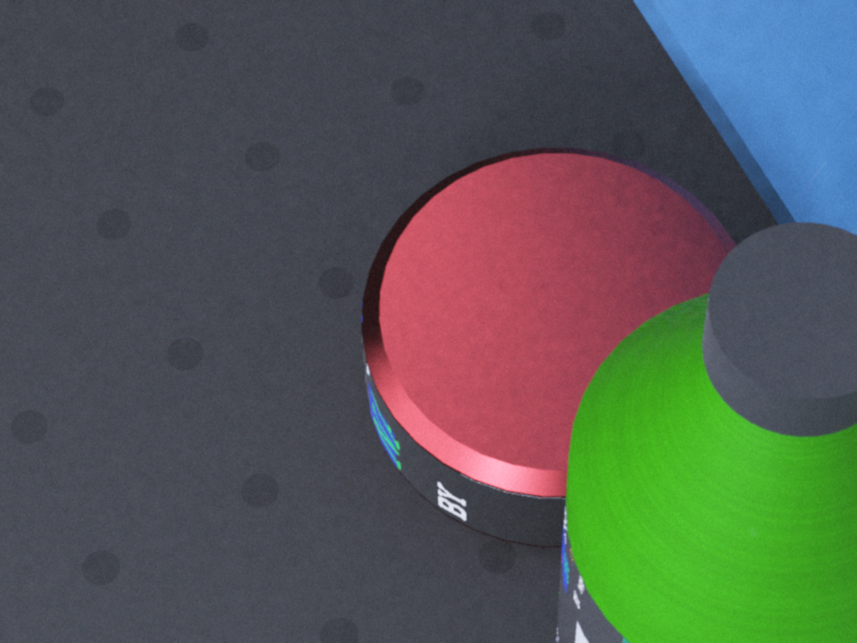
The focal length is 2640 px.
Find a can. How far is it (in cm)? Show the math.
Location: (519, 321)
Edges: (416, 490), (610, 154)
Span in the image = √((610 - 416)² + (490 - 154)²) = 388 px
Real span ≈ 8.5 cm
Depth = focal length · real span / span in the image = 2640 · 8.5 / 388 = 57.8 cm
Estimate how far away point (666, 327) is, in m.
0.441
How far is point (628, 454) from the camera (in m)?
0.429
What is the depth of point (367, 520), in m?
0.579
